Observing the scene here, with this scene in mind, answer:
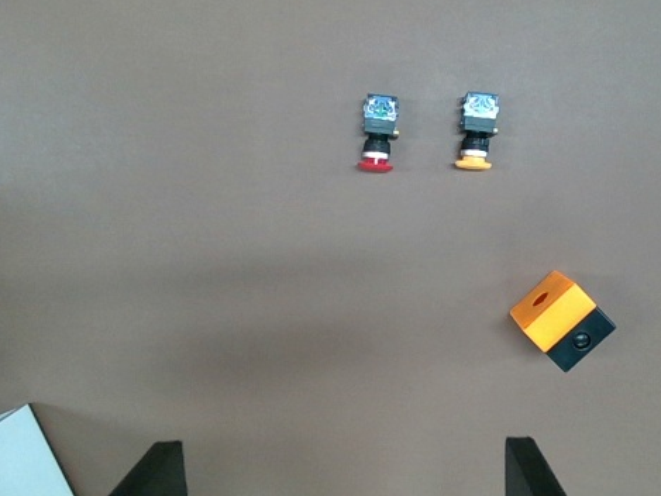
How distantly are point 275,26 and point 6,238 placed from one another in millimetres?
398

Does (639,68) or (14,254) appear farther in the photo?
(14,254)

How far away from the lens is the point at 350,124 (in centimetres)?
60.1

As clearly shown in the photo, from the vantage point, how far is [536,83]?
57.1 cm

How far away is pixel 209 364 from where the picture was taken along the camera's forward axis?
664mm

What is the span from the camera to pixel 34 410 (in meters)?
0.699

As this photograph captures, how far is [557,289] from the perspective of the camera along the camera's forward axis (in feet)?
1.812

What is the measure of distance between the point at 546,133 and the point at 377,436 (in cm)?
40.4

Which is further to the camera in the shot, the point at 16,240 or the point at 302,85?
the point at 16,240

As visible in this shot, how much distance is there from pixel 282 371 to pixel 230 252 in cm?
15.3

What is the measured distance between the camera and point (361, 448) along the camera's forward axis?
661 mm

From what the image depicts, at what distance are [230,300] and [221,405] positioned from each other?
0.131 meters

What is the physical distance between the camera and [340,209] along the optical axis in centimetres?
61.8

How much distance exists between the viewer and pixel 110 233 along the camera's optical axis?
2.143ft

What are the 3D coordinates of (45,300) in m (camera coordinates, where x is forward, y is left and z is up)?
(0.675, 0.335, -0.063)

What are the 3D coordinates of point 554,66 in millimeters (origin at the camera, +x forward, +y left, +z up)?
(566, -241, 195)

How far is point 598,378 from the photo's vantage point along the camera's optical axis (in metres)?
0.612

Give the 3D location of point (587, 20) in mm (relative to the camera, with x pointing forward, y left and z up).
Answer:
(554, -272, 242)

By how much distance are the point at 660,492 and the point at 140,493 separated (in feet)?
2.331

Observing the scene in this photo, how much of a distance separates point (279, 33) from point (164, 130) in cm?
16.8

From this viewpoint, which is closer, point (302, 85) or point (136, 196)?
point (302, 85)
